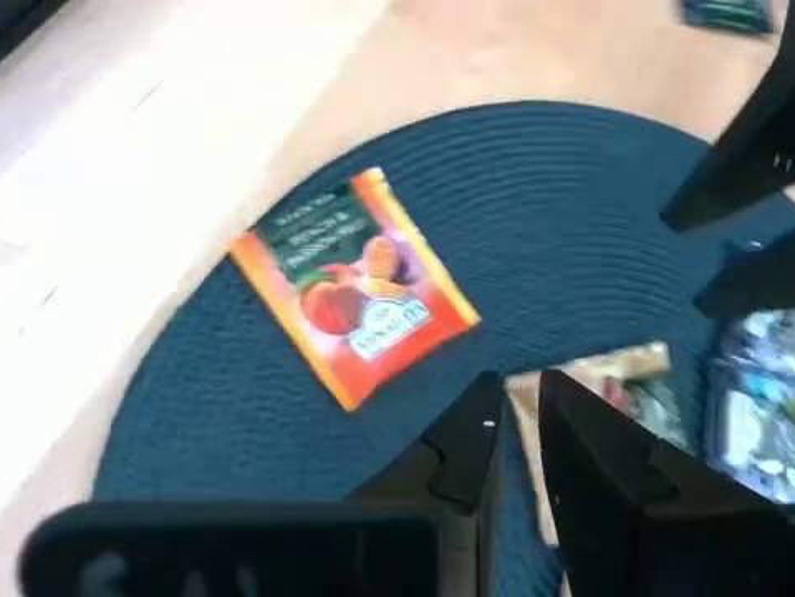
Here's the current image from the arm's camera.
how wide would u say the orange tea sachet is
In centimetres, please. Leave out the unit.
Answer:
6.6
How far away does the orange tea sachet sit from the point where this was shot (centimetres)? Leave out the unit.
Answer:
21.3
